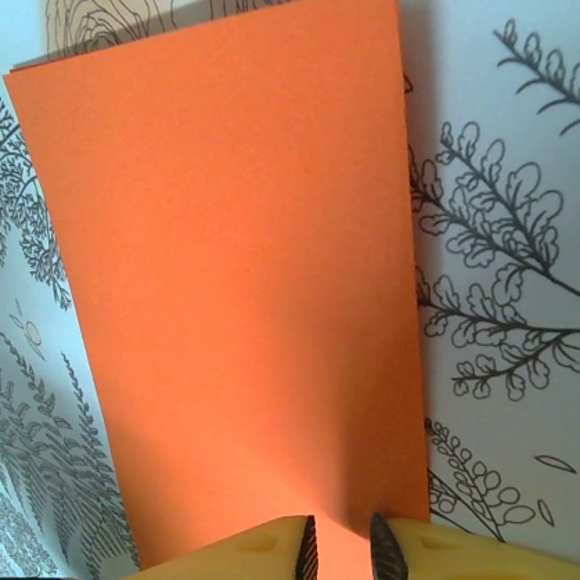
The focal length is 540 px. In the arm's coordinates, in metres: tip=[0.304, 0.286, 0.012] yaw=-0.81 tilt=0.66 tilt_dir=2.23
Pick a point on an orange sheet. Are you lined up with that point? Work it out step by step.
Orange sheet: at (220, 162)
Going straight down, the gripper lands at: (358, 531)
Gap right in the picture: about -0.024 m
Gap up in the picture: about 0.062 m
Picture right, in the arm's axes = (cos(yaw), sin(yaw)) = (cos(-0.81), sin(-0.81)) = (0.689, -0.724)
Picture up, in the arm's axes = (-sin(yaw), cos(yaw)) = (0.724, 0.689)
Move = gap right * picture right + gap up * picture up = -0.024 * (0.689, -0.724) + 0.062 * (0.724, 0.689) = (0.028, 0.060) m
New position = tip + move = (0.304, 0.286) + (0.028, 0.060) = (0.332, 0.346) m
Distance to move = sqrt(0.028^2 + 0.060^2) = 0.066 m
Lined up (within 0.02 m)? 0.066 >= 0.02, so no
